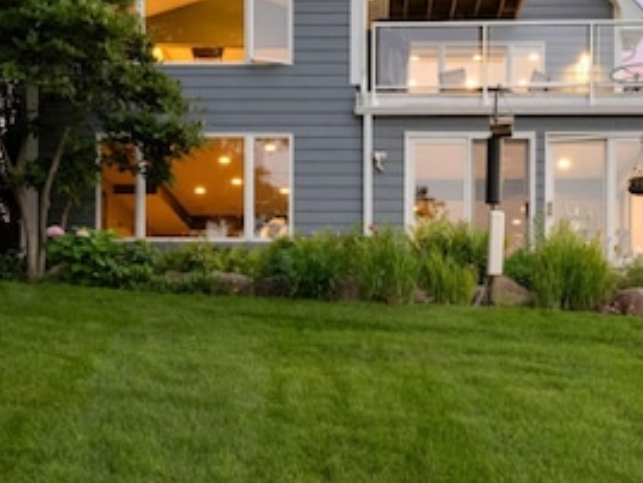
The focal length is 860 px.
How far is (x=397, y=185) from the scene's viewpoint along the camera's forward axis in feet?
37.6

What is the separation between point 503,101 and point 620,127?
160 centimetres

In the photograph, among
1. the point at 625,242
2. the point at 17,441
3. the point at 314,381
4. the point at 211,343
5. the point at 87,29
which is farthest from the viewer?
the point at 625,242

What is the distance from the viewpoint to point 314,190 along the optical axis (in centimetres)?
1156

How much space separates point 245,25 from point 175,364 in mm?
6641

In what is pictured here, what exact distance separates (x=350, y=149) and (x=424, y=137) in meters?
1.00

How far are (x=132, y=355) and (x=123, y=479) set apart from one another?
7.50ft

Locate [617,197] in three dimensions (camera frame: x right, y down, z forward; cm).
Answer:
(394, -58, 1114)

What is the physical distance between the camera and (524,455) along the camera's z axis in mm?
4201

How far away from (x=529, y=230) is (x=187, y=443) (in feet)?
25.1

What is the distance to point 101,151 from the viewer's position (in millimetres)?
10886

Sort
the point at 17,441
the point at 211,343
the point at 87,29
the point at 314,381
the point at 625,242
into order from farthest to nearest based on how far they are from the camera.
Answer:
1. the point at 625,242
2. the point at 87,29
3. the point at 211,343
4. the point at 314,381
5. the point at 17,441

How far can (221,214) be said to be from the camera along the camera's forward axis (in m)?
11.7

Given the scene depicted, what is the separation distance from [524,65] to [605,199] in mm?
2109

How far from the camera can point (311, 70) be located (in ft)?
37.6

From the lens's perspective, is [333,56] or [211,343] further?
[333,56]

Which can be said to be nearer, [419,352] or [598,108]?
[419,352]

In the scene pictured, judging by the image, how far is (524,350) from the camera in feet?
21.0

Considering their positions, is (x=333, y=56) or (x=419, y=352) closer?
(x=419, y=352)

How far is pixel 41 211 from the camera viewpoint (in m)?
10.0

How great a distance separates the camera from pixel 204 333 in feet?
22.9

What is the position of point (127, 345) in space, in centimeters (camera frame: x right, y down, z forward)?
(-134, 71, 646)

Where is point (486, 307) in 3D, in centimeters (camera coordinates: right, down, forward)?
(156, 61, 815)
